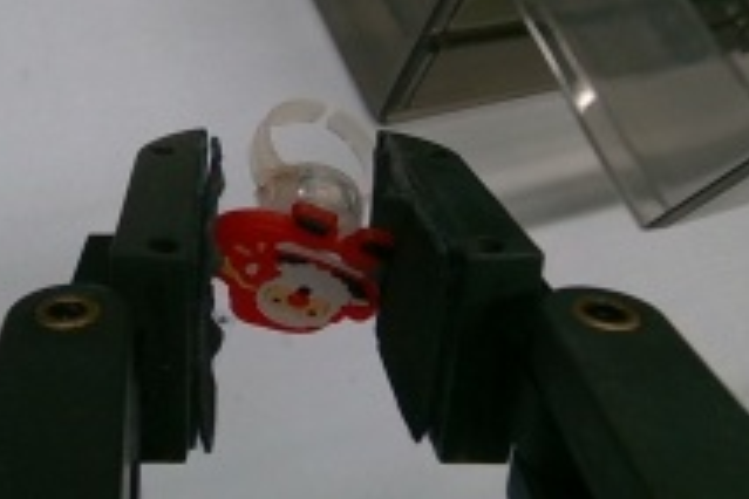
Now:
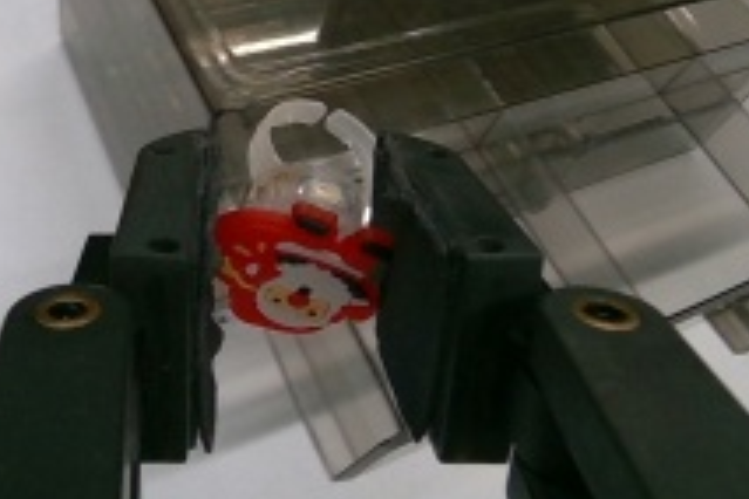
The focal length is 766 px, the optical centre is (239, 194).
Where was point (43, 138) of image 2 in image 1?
out of view
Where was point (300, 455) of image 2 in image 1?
hidden
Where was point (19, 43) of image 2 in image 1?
out of view
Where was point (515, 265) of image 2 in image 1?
on the gripper
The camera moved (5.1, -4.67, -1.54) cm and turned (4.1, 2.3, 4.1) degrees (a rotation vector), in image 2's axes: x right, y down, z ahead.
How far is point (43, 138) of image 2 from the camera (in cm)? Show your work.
Match in image 1: out of view, so can't triangulate
Depth by eye ≈ 27.9 cm
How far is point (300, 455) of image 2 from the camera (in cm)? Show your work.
Match in image 1: hidden, so can't triangulate
Depth by eye ≈ 22.6 cm
